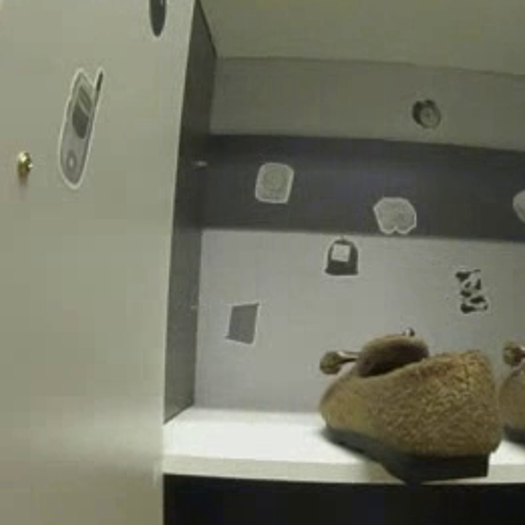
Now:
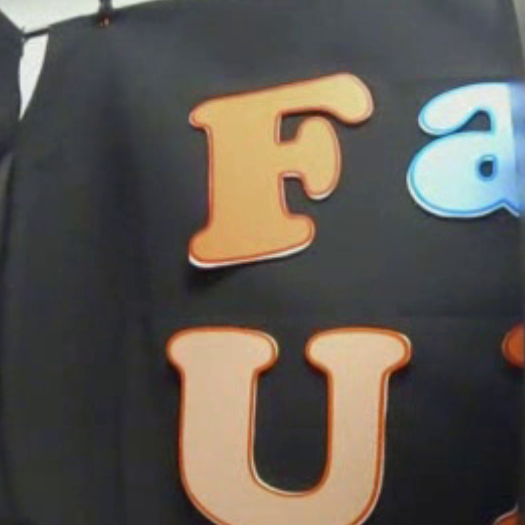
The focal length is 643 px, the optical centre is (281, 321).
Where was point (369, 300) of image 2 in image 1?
hidden
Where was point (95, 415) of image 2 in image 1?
out of view
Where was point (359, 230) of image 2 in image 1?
hidden
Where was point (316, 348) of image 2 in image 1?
hidden
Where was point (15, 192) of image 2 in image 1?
out of view
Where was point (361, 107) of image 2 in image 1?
out of view
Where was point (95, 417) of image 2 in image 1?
out of view
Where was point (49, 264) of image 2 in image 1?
out of view
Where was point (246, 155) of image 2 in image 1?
out of view
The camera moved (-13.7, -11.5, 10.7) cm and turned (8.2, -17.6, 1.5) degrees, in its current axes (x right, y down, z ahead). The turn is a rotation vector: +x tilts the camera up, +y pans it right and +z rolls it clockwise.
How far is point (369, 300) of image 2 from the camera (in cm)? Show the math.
In image 1: hidden, so can't triangulate
Estimated depth ≈ 78.1 cm
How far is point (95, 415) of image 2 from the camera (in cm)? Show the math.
In image 1: out of view, so can't triangulate
Estimated depth ≈ 87.3 cm
